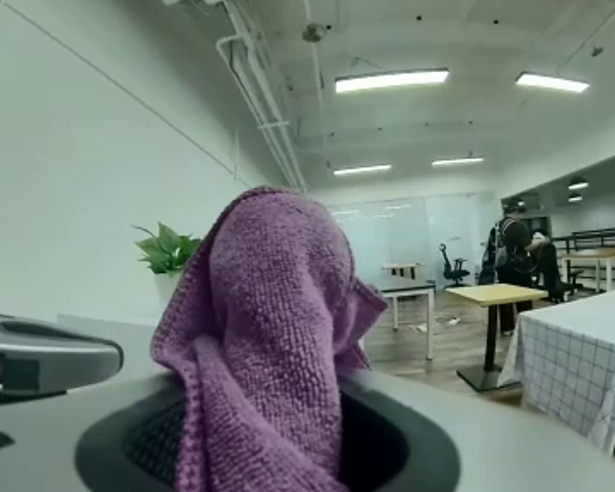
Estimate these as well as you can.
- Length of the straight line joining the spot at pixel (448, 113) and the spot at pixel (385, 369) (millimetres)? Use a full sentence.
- The 3D distance between the spot at pixel (448, 113) and the spot at pixel (385, 369) comes to 4840 mm.
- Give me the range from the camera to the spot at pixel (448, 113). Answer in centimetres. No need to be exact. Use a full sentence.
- Relative to the camera, the spot at pixel (448, 113) sits at a depth of 457 cm.
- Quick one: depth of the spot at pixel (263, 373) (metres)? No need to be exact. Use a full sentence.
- In camera coordinates, the spot at pixel (263, 373) has a depth of 0.06 m.
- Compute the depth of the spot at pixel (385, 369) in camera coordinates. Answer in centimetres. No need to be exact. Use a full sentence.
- Measured from the camera, the spot at pixel (385, 369) is 229 cm away.
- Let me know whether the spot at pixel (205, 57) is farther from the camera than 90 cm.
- yes
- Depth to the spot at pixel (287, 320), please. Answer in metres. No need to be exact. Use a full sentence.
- The spot at pixel (287, 320) has a depth from the camera of 0.07 m.
